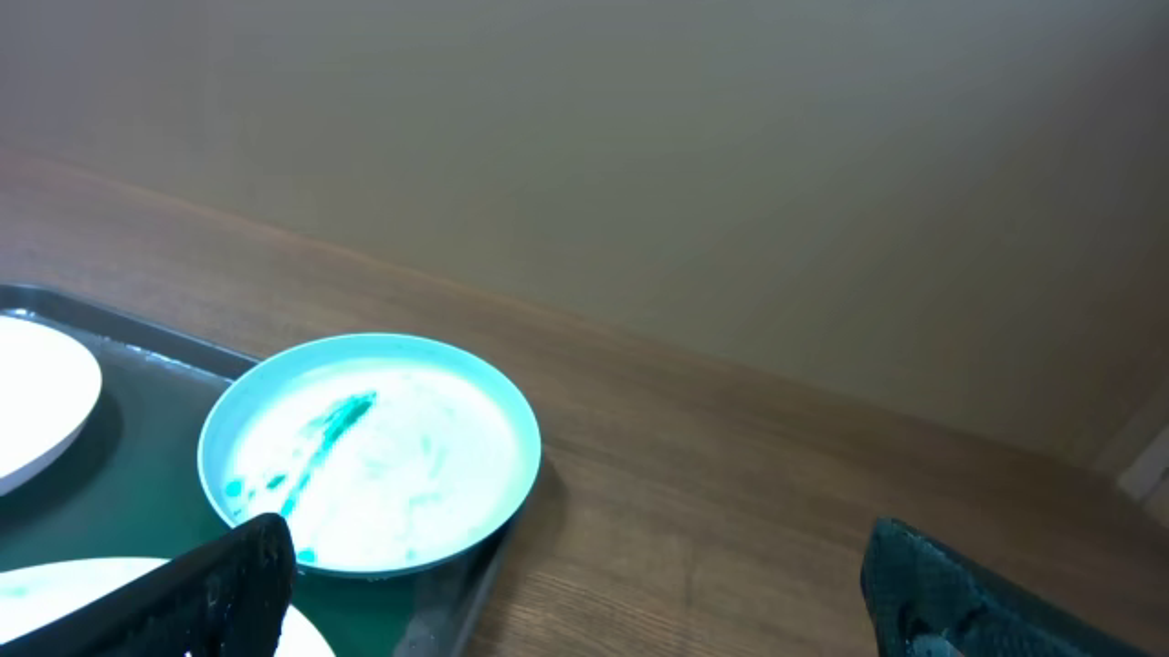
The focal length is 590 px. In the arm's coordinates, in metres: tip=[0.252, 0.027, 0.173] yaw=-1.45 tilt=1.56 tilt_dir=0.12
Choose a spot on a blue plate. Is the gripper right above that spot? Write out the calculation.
Blue plate: at (373, 453)
Going straight down, the gripper lands: below the image
Error right in the image ≈ -0.080 m
Error up in the image ≈ 0.209 m
Image right, in the arm's axes = (cos(yaw), sin(yaw)) = (cos(-1.45), sin(-1.45)) = (0.121, -0.993)
Image up, in the arm's axes = (-sin(yaw), cos(yaw)) = (0.993, 0.121)
Move = error right * image right + error up * image up = -0.080 * (0.121, -0.993) + 0.209 * (0.993, 0.121) = (0.198, 0.105) m
New position = tip + move = (0.252, 0.027) + (0.198, 0.105) = (0.450, 0.132) m
Length of the move = sqrt(0.198^2 + 0.105^2) = 0.224 m
Lined up (within 0.02 m)? 0.224 >= 0.02, so no
